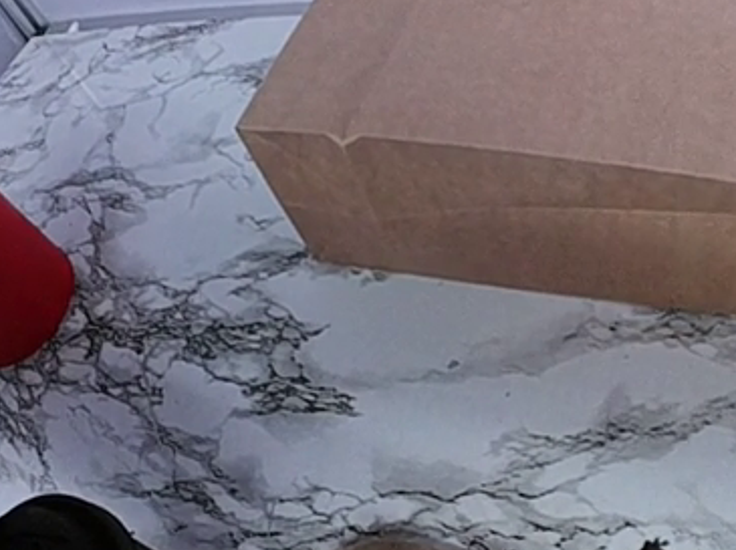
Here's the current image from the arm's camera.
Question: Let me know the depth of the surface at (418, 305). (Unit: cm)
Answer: 38.3 cm

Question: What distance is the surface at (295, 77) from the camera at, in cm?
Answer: 33.0 cm

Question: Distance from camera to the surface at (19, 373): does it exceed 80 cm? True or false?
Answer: false

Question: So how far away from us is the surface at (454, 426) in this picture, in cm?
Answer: 34.0 cm

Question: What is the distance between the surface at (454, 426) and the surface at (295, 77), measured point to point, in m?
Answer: 0.189 m

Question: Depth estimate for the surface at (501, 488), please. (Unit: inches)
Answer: 12.4 in

